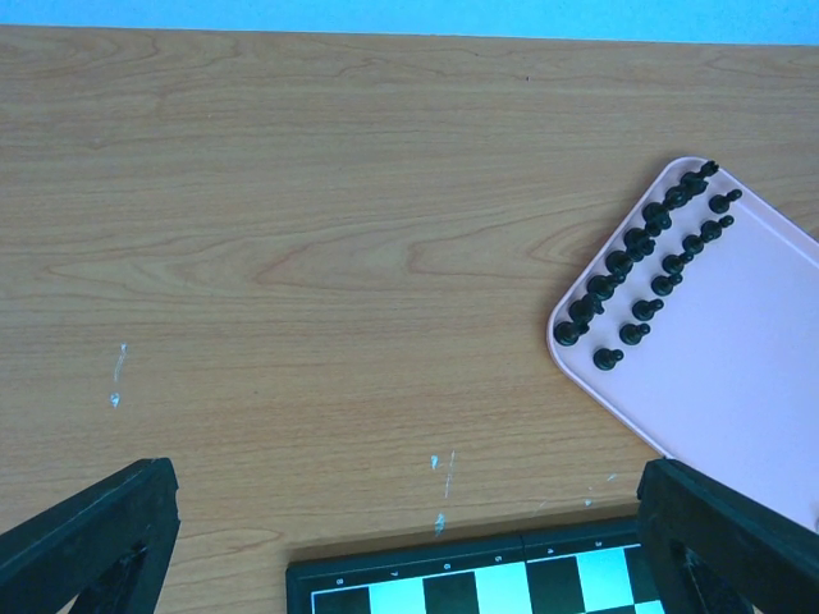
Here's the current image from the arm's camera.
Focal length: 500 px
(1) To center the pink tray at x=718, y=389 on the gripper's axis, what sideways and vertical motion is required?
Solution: 225 mm to the right and 132 mm down
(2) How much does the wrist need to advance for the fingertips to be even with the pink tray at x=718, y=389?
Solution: 231 mm
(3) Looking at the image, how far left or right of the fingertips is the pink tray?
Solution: 225 mm to the right
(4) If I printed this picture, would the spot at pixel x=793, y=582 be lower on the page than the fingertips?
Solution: yes
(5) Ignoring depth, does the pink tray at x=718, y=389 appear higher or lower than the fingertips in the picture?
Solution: higher
